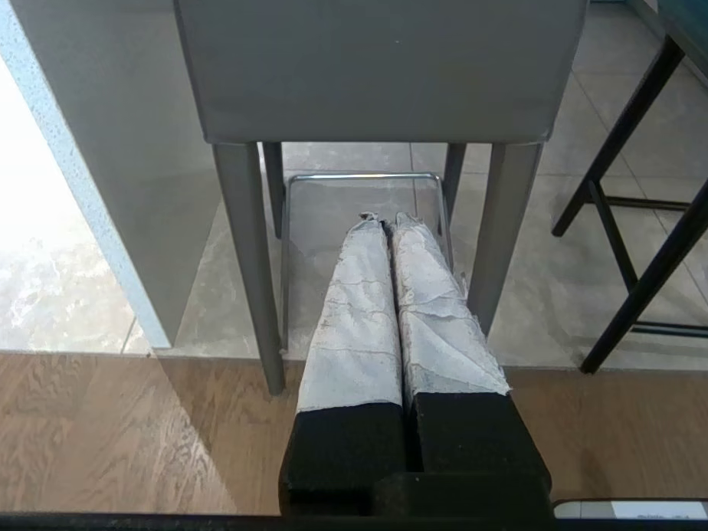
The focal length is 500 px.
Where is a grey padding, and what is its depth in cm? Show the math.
Pixel: (380, 58)
Opposite edges: (187, 61), (571, 61)
Span in pixels = 571 − 187 = 384 px
Real span ≈ 37.3 cm
Distance = focal length × real span ÷ span in pixels = 500 × 37.3 ÷ 384 = 48.6 cm
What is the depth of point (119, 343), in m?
1.012
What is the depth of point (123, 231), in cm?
78.6
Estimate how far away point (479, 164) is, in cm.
141.6
